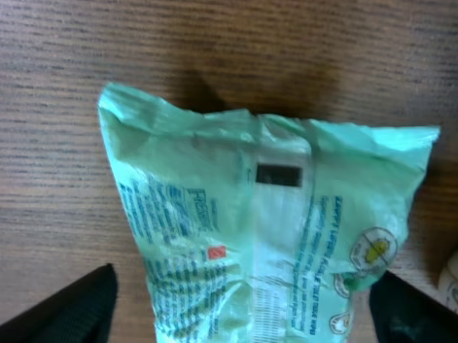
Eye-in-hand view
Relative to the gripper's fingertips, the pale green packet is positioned 0.6cm to the right, 3.2cm up and 0.4cm back.
